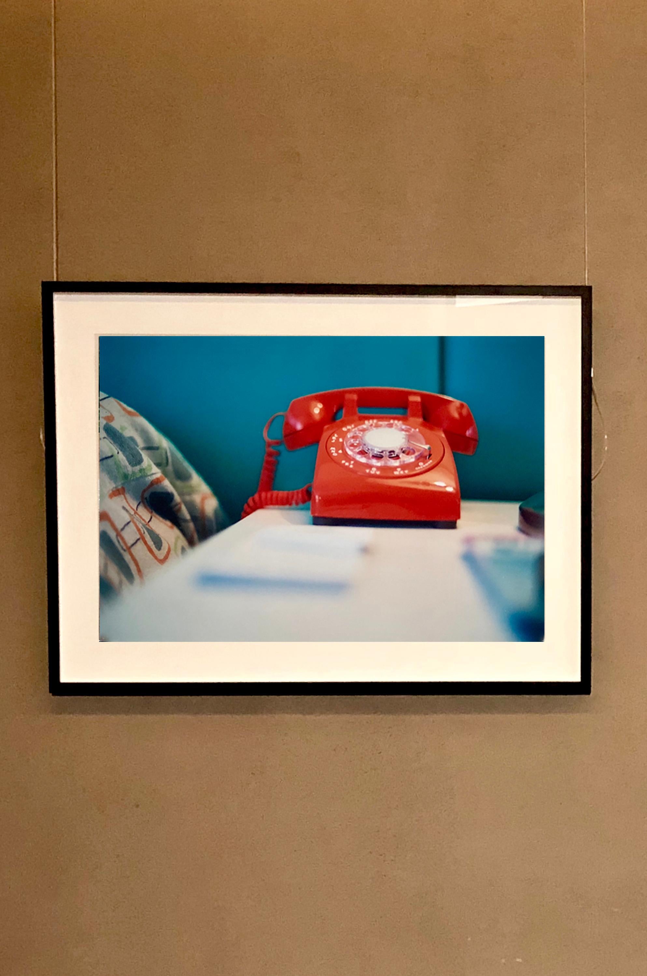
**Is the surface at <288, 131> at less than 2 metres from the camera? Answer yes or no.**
yes

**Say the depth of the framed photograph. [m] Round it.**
1.3 metres from the camera.

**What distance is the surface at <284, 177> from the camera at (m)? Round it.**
Roughly 1.3 metres from the viewpoint.

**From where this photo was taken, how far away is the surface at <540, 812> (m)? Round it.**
It's roughly 1.3 metres from the lens.

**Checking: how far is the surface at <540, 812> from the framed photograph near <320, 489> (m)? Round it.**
They're about 0.6 metres apart.

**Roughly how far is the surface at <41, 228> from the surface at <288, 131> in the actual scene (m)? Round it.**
Around 0.4 metres, point to point.

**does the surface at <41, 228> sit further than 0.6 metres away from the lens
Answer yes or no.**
yes

